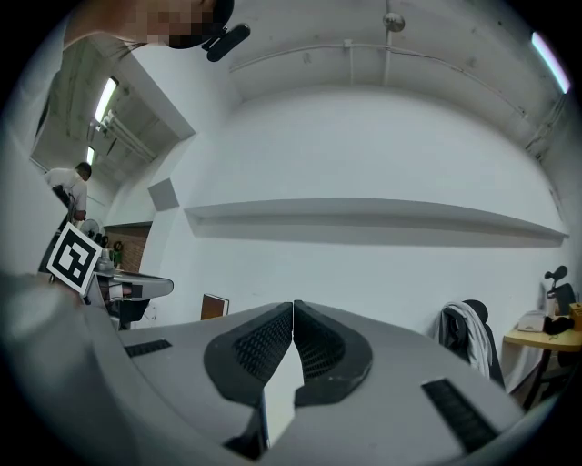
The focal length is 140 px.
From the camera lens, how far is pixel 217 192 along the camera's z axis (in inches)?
28.78

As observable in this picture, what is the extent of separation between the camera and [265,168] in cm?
69.5

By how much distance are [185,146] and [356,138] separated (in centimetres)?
120.4

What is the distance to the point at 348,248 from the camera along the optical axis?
611 millimetres

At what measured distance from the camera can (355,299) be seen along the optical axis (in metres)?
0.528

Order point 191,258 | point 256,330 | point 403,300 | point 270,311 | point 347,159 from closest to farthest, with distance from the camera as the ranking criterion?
point 256,330
point 270,311
point 403,300
point 347,159
point 191,258

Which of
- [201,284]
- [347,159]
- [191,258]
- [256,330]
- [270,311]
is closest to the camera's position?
[256,330]

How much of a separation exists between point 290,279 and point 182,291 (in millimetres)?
763

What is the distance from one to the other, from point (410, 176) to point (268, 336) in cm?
76.6

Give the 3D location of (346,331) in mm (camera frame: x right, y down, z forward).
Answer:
(29, 52, 61)

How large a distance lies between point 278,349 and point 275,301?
0.578 m

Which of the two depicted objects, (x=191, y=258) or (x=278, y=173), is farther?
(x=191, y=258)

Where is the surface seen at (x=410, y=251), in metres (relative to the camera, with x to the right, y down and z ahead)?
(0.562, 0.088, 0.528)

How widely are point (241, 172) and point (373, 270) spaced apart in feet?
2.821

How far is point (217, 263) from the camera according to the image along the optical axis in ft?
2.476

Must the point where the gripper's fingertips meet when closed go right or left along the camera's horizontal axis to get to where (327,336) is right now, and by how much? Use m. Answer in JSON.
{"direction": "right", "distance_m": 0.027}

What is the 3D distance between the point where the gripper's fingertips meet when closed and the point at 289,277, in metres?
0.548

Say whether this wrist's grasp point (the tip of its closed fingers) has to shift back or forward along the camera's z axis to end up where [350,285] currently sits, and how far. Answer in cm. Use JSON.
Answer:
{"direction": "forward", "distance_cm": 44.8}

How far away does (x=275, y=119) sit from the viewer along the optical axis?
0.907 meters

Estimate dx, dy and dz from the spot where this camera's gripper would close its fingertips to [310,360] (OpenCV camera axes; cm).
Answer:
(2.0, 3.7, -3.1)

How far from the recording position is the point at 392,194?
0.481 m

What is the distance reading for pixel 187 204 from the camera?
0.784 m

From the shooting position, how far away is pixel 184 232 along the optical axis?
79.9 cm

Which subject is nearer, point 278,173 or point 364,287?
point 364,287

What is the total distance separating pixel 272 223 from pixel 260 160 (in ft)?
1.231

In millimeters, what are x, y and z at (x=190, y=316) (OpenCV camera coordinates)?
(-641, 529, 677)

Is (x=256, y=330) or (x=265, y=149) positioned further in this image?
(x=265, y=149)
